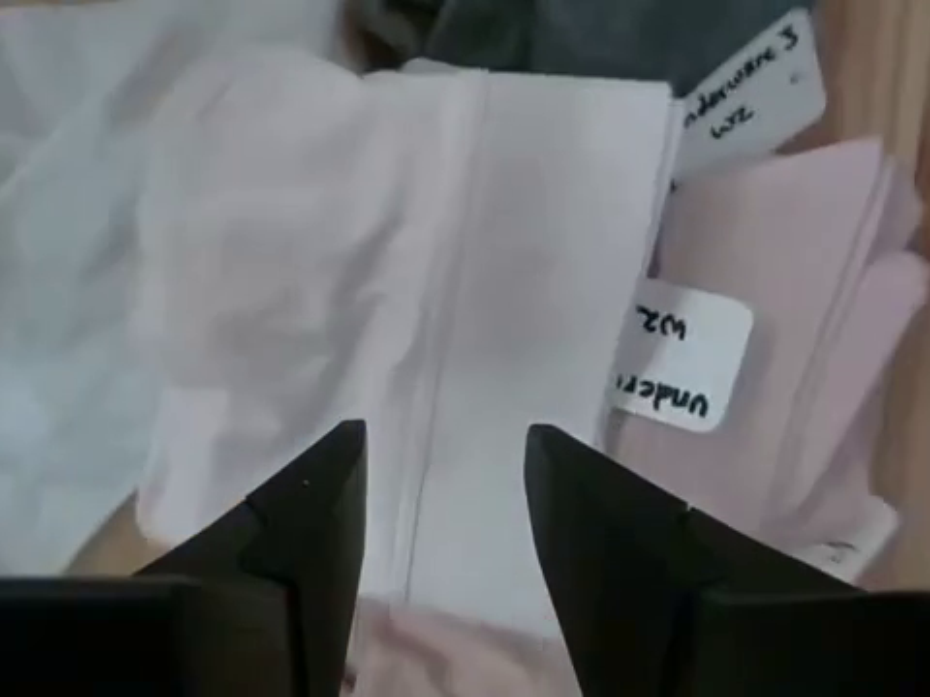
What left/right and up/down correction puts the grey cloth at (644, 39) dead ahead of the jaws? A rough figure will do. right: 6 cm, up: 8 cm
If the gripper moves 10 cm in the direction it points, is it still short of the white cloth at (398, 219), or not? nope
How far must the arm move sideways so the gripper is aligned with the white cloth at (398, 219)? A rough figure will do. left: 1 cm
My hand camera: how far up or down to the white cloth at (398, 219) from my aim? A rough figure will do. up: 3 cm
